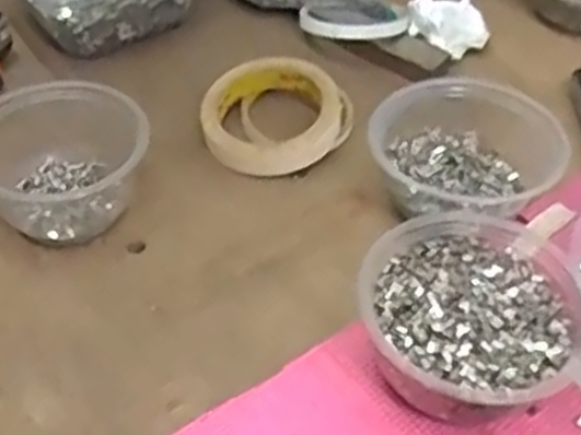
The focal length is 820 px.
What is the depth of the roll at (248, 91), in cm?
59.8
